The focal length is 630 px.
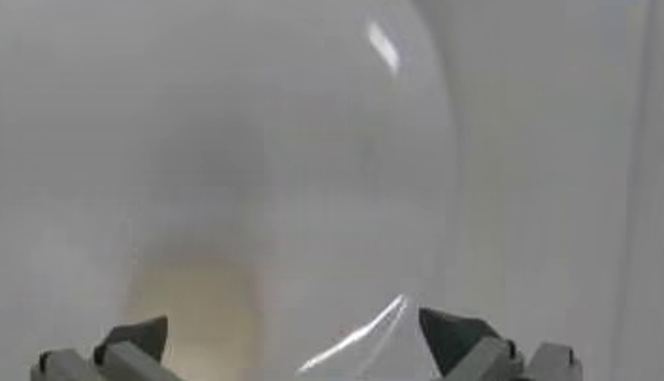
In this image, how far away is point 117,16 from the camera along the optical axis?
322 millimetres

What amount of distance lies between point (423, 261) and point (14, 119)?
0.839 feet

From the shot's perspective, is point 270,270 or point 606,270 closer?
point 270,270

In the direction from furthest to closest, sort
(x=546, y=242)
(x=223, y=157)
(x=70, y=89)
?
(x=546, y=242) > (x=223, y=157) > (x=70, y=89)

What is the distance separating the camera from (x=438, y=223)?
0.40 m

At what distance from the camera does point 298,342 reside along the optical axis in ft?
1.25

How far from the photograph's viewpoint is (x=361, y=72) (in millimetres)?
375

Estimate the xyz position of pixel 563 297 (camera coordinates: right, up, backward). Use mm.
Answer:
(163, -76, -465)

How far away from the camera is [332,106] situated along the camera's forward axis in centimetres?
37.5

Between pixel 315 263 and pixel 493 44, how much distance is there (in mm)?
186

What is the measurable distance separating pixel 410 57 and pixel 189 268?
0.583 ft

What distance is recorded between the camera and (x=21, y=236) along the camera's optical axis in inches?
12.38

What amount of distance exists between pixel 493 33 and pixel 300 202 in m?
0.17

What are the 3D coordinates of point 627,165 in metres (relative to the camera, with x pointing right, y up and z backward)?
(0.212, 0.019, -0.474)

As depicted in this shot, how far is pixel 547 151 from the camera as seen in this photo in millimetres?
447

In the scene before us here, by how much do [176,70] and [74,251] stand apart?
114 mm

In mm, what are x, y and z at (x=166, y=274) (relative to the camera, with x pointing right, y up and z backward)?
(-94, -47, -348)

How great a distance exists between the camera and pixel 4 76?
302mm

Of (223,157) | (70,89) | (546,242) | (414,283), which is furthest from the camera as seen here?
(546,242)

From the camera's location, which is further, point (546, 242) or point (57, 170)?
point (546, 242)

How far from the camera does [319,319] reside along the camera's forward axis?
385 mm

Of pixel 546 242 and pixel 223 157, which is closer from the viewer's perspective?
pixel 223 157

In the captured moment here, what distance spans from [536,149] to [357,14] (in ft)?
0.54
